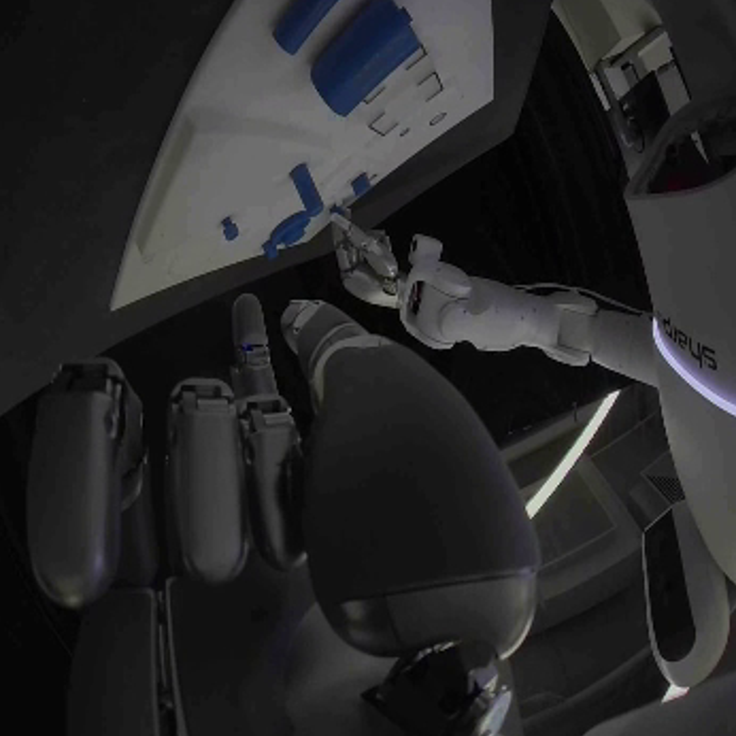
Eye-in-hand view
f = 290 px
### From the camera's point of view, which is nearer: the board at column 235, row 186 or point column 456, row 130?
The board at column 235, row 186.

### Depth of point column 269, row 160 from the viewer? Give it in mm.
179 millimeters.

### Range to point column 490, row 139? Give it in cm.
57.3 centimeters.

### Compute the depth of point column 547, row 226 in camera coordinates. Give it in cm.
126.2 centimeters.

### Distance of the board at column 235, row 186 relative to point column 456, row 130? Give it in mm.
382 millimeters.

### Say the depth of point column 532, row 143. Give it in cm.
110.1 centimeters.

